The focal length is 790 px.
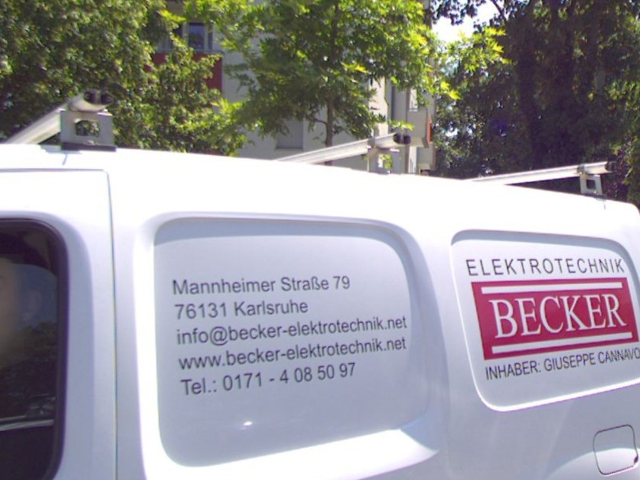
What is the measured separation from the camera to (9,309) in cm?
186

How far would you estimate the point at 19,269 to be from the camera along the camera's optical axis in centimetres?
164

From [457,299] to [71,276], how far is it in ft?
3.44

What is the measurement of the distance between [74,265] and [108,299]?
0.12 m

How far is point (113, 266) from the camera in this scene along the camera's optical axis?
1738 millimetres

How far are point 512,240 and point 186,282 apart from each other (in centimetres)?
106

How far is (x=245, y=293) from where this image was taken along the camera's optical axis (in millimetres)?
1853

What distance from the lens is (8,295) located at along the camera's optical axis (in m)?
1.84

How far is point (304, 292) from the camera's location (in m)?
1.96

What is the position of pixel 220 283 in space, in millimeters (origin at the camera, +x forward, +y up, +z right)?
(1905, -100, -225)

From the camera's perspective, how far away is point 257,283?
6.41 ft

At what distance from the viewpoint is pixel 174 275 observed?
1829 millimetres

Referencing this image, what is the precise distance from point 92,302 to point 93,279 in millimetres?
63

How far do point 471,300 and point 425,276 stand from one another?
168mm

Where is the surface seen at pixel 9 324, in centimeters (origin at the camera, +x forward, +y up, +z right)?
(187, -18, -67)

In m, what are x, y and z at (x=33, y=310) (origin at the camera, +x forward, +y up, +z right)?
(1.83, -0.15, -0.61)

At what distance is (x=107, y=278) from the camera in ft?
5.67
